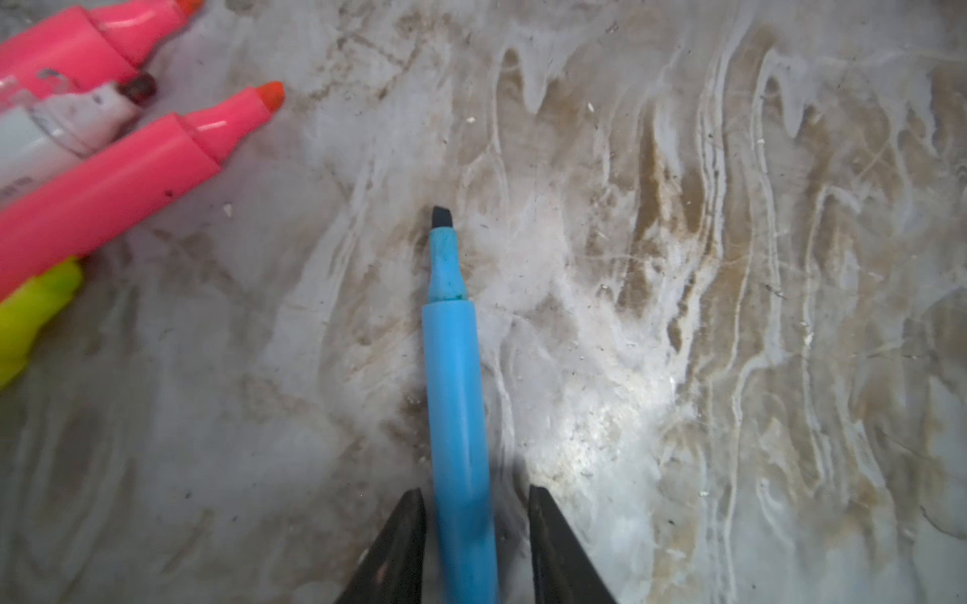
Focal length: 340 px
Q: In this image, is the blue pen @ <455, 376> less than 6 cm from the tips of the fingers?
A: Yes.
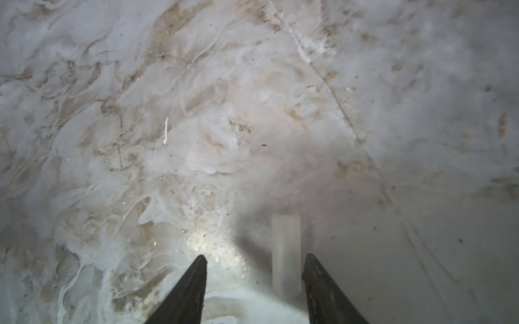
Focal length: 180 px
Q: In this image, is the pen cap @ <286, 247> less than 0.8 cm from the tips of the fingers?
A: No.
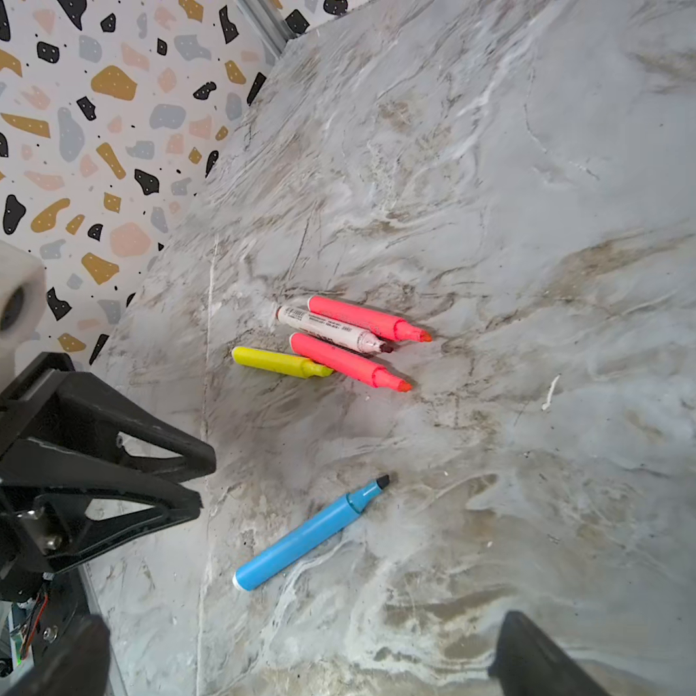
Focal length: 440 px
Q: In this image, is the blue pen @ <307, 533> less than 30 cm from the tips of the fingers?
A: Yes.
